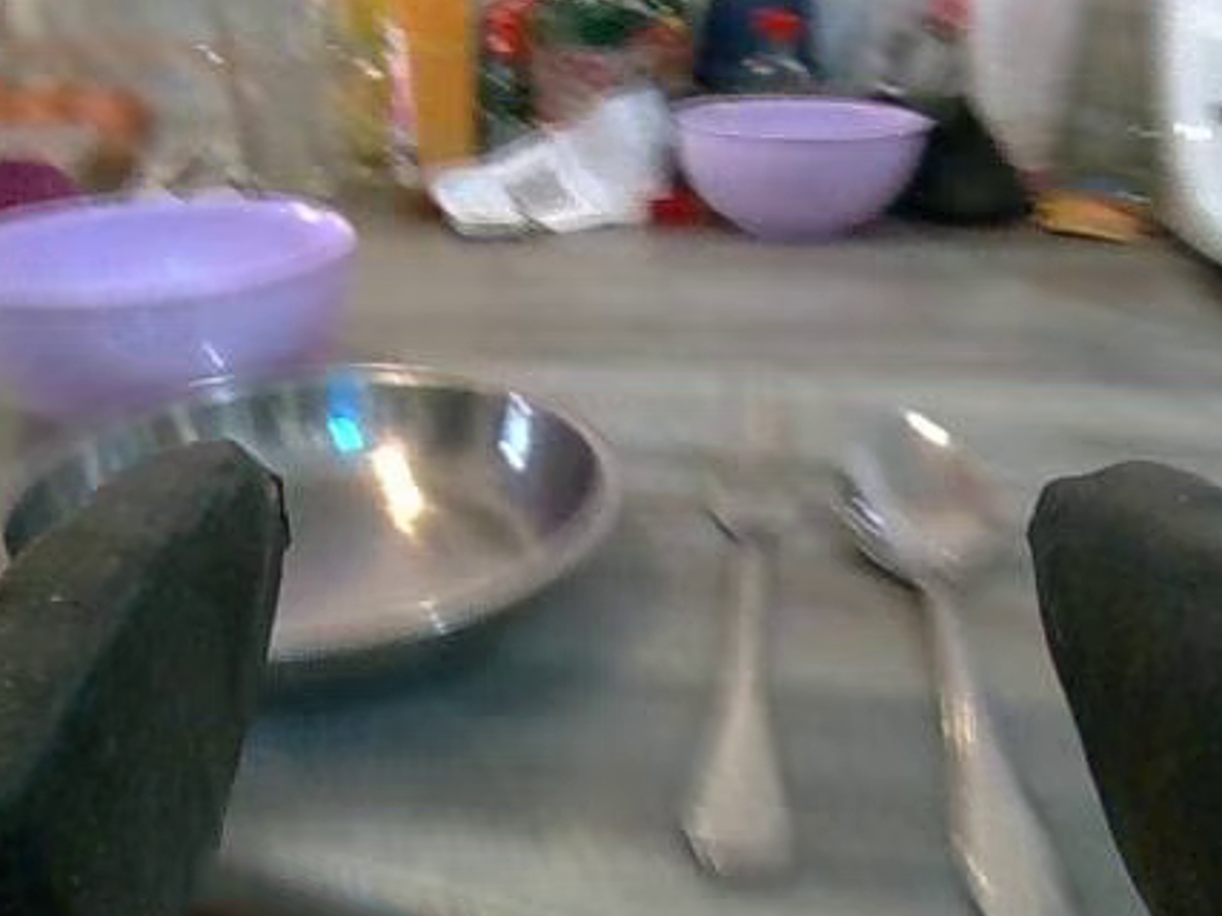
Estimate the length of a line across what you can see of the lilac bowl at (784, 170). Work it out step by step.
Actual span: about 12.5 cm
Edges: (685, 170), (914, 170)
Span in pixels = 914 - 685 = 229 px
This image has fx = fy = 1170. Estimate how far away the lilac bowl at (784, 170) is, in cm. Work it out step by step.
Depth = focal length * actual span / span in pixels = 1170 * 12.5 / 229 = 63.9 cm
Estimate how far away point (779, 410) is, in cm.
41.7
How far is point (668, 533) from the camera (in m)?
0.332
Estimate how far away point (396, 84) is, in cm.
69.5
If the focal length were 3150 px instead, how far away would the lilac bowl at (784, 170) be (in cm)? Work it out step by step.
Depth = focal length * actual span / span in pixels = 3150 * 12.5 / 229 = 171.9 cm
